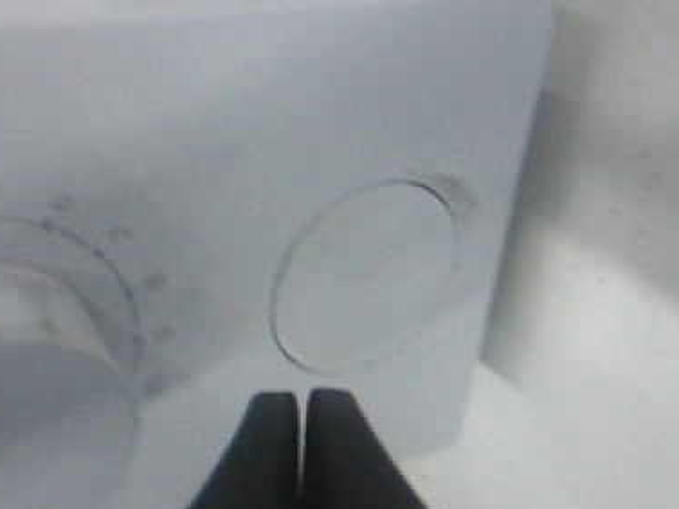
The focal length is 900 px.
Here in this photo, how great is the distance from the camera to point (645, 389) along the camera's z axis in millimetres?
161

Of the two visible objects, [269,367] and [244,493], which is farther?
[269,367]

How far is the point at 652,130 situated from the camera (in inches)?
5.88

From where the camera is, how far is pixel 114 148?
0.110 metres

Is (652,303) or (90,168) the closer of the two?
(90,168)

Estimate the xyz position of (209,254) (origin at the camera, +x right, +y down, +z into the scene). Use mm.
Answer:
(-18, 0, 125)

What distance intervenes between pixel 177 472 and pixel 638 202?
0.088 metres

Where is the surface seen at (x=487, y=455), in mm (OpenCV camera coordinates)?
(32, 44, 203)

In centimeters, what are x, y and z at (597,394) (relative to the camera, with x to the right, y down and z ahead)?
(4.7, 2.6, 17.1)

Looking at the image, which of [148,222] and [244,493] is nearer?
[244,493]

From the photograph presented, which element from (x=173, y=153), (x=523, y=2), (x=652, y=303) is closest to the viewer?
(x=173, y=153)

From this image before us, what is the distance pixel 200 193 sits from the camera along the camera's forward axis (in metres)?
0.119

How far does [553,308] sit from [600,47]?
0.050 meters

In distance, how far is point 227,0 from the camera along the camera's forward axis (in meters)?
0.115

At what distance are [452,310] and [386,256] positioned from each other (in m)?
0.022

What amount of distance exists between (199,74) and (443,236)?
0.178ft

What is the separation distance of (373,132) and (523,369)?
0.253 feet

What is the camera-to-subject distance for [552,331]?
0.178 m

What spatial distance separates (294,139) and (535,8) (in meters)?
0.044

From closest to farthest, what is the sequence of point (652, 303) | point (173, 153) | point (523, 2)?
point (173, 153)
point (523, 2)
point (652, 303)

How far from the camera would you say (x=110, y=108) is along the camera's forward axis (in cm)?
10.7

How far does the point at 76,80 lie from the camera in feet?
0.339

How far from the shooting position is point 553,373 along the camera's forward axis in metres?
0.180
